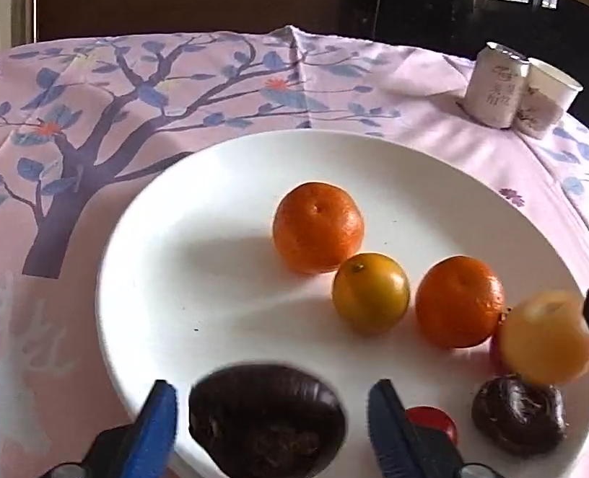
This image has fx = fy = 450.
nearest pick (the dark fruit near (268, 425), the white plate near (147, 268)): dark fruit
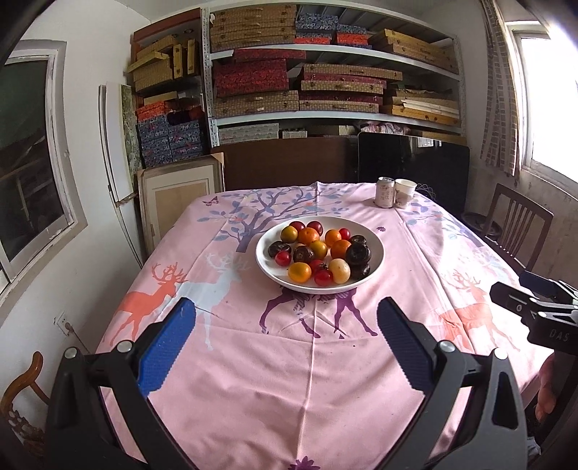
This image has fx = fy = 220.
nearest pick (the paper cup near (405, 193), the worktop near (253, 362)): worktop
